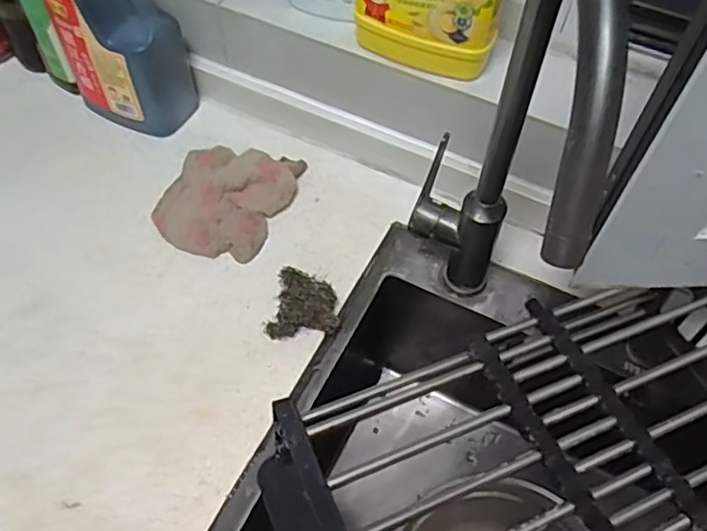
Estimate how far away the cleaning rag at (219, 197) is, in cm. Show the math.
Opposite edges: (259, 149), (193, 254)
True size ≈ 13.7 cm
Size in pixels = √((259 - 193)² + (254 - 149)²) = 124 px
Focal length ≈ 630 px
Distance from the camera = focal length · true size / size in pixels = 630 · 13.7 / 124 = 69.6 cm
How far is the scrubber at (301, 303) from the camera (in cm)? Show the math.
Opposite edges: (265, 324), (337, 324)
True size ≈ 7.2 cm
Size in pixels = 337 - 265 = 72 px
Distance from the camera = focal length · true size / size in pixels = 630 · 7.2 / 72 = 63.0 cm
